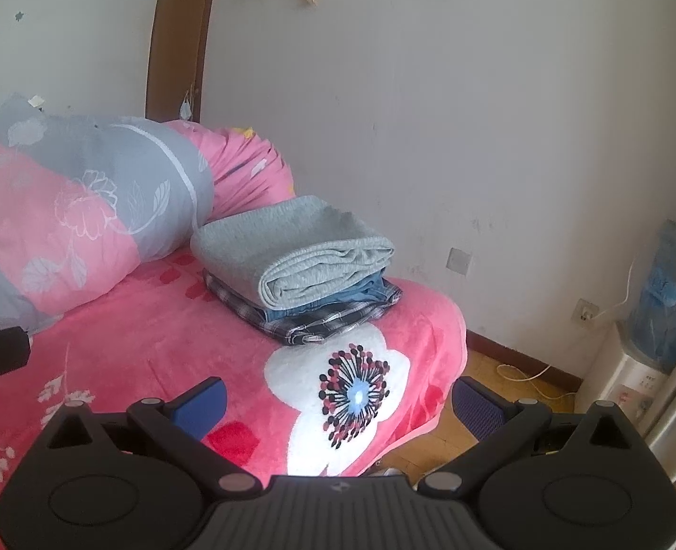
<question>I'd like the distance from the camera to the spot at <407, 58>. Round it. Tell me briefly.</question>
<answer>Estimated at 112 cm.</answer>
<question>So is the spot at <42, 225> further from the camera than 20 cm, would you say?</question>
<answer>yes</answer>
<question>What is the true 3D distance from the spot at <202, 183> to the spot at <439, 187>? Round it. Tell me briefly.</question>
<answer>About 87 cm apart.</answer>
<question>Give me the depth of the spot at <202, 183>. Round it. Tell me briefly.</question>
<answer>Approximately 63 cm.</answer>
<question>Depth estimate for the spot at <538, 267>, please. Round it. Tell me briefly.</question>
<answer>About 107 cm from the camera.</answer>
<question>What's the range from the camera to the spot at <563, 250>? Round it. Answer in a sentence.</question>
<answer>It's roughly 101 cm from the lens.</answer>
